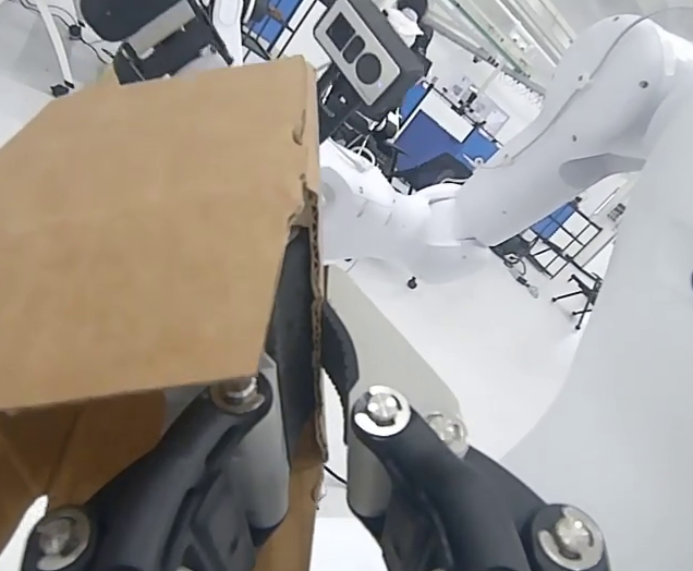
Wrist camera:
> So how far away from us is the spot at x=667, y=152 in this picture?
approximately 33.1 cm
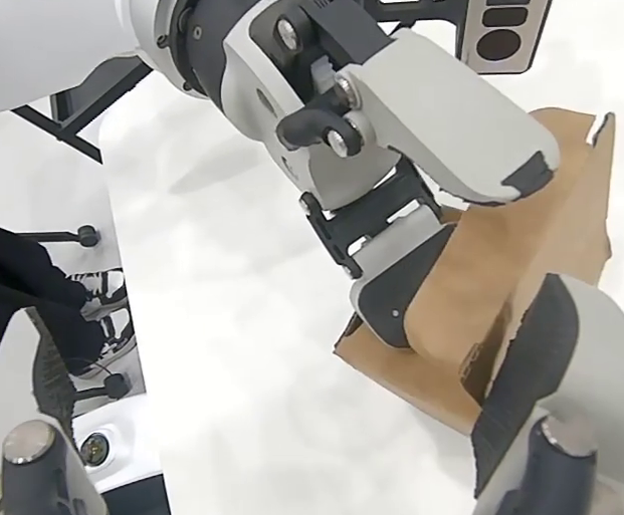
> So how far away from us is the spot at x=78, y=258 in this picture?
approximately 126.4 cm
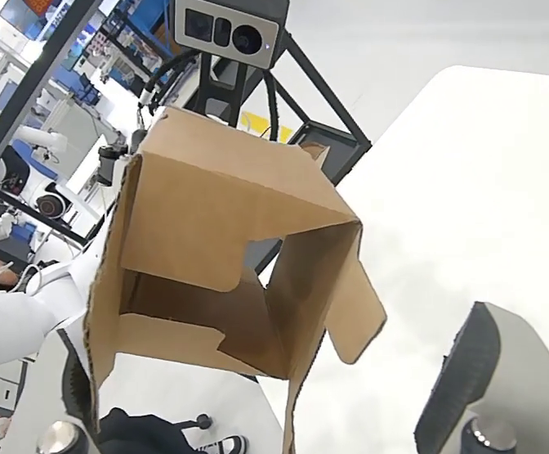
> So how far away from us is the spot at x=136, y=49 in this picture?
approximately 405.4 cm
